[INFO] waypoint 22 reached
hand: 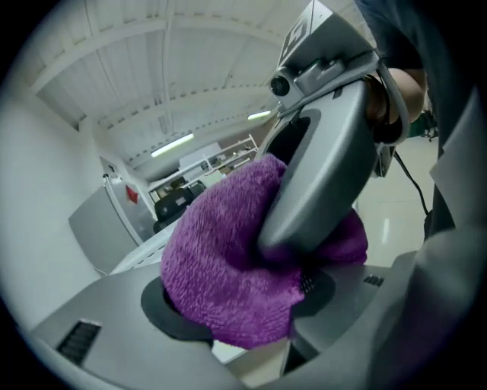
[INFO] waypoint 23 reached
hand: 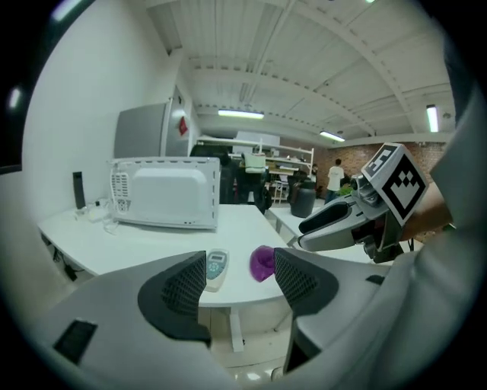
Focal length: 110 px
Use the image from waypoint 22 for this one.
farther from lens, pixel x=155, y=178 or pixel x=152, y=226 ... pixel x=155, y=178
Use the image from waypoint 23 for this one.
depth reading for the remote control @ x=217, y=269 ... 0.7 feet
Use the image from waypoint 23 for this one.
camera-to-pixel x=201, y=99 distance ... 8.4 feet
